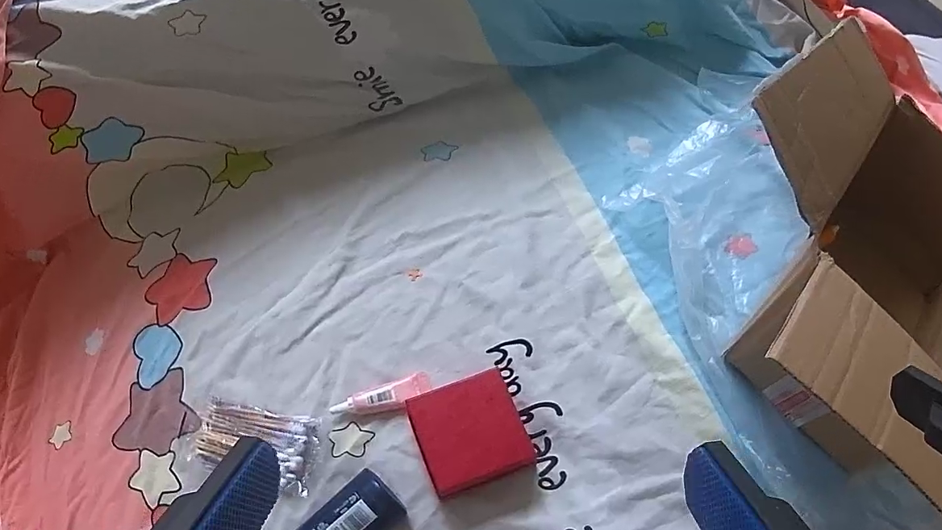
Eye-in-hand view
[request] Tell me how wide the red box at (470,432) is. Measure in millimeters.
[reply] Somewhere near 68 mm.
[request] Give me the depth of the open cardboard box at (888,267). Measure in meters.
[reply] About 0.382 m from the camera.
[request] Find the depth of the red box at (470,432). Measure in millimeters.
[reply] About 313 mm.
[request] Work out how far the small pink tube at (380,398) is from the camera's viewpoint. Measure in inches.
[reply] Approximately 13.8 in.
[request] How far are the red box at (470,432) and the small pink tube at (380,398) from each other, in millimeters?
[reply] 77 mm or so.
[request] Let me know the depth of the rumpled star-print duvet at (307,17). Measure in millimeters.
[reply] It's roughly 381 mm from the lens.
